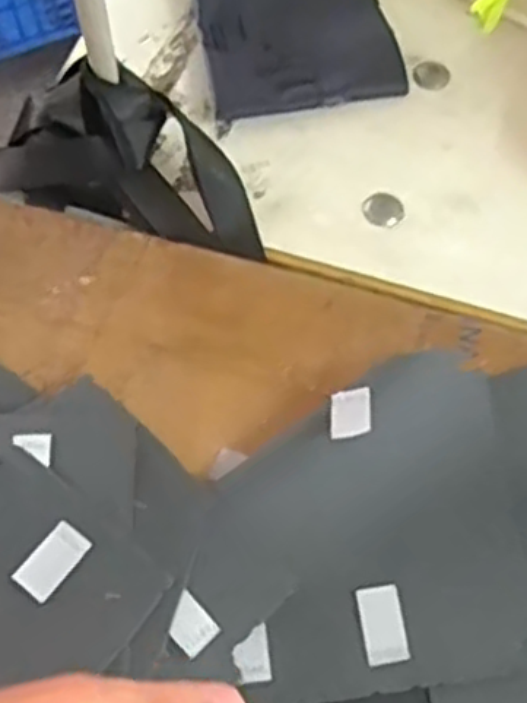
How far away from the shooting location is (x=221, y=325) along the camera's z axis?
52.9cm

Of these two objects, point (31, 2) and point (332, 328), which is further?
point (31, 2)

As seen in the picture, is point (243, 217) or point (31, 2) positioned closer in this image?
point (243, 217)

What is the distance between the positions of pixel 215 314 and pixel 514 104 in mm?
259

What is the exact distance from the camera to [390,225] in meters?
0.584

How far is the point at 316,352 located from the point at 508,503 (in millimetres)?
134

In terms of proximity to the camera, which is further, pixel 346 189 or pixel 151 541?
pixel 346 189

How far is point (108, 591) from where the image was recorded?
17.81 inches

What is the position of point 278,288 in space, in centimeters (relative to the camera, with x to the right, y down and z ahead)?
(0.9, -3.7, 54.6)

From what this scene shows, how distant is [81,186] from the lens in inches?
22.53

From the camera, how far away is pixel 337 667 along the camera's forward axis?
449mm

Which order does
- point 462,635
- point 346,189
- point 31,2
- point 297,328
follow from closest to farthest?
1. point 462,635
2. point 297,328
3. point 346,189
4. point 31,2

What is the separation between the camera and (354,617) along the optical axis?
1.500 ft

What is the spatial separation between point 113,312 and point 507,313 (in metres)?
0.235

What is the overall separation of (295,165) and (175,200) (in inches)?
3.32

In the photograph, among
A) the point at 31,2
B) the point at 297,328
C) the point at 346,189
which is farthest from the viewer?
the point at 31,2

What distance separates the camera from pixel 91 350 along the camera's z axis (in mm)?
535

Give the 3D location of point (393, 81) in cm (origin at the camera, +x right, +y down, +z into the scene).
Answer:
(8.7, -18.1, 62.7)

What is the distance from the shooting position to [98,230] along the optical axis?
1.901 ft

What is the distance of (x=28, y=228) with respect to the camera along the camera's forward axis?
1.896 feet

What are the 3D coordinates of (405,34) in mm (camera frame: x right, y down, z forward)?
(98, -220, 649)

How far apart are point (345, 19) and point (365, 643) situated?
42.1 centimetres

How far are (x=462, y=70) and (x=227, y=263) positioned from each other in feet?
0.745
